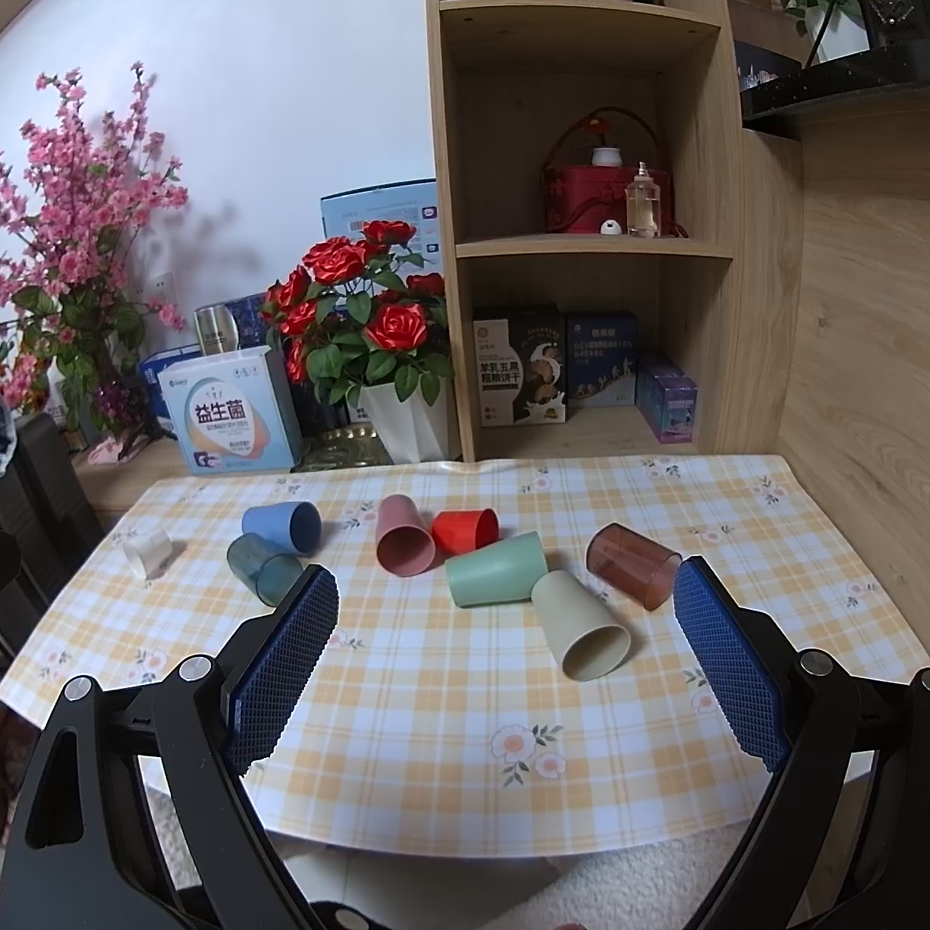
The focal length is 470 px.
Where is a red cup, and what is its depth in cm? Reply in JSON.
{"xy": [456, 531], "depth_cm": 55.7}
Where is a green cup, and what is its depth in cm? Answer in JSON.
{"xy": [502, 572], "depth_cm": 48.3}
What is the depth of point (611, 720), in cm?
36.6
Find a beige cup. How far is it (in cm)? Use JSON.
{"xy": [574, 637], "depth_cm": 38.2}
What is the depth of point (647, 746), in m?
0.336
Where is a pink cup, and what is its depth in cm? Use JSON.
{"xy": [405, 551], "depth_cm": 58.0}
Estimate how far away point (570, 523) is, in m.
0.637
